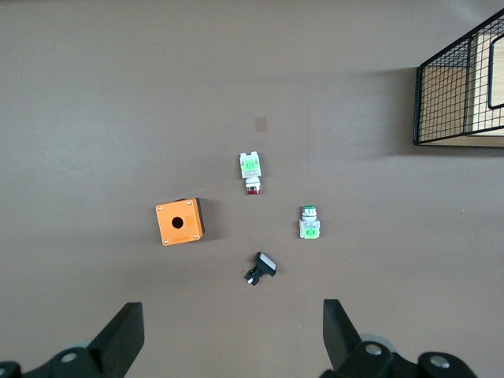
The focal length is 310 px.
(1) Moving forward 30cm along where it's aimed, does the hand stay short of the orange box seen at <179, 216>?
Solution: Yes.
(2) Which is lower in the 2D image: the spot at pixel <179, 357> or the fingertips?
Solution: In the 2D image, the spot at pixel <179, 357> appears lower than the fingertips.
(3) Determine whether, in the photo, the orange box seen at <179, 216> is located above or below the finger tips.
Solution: In the photo, the orange box seen at <179, 216> is above the finger tips.
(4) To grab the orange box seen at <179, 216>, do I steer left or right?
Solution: Should be left.
